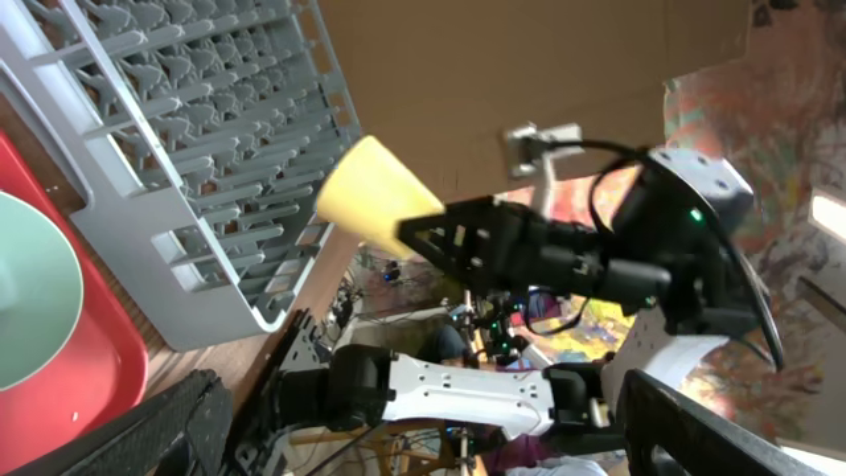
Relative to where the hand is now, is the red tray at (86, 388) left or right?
left

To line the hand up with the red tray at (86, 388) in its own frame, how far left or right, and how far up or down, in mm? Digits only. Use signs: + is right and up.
-256, -171

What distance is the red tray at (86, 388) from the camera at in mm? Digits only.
322

